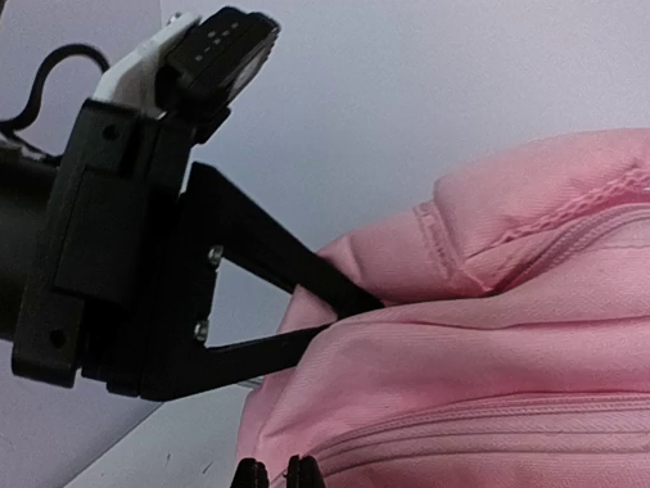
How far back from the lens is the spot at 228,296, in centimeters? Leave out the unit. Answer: 73.5
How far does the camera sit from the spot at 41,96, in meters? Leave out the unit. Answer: 0.458
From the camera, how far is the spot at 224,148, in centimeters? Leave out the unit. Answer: 66.0
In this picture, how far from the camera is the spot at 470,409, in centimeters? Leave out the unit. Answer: 11.0
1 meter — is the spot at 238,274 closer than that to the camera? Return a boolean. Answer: True
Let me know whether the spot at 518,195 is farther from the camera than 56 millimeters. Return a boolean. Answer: True
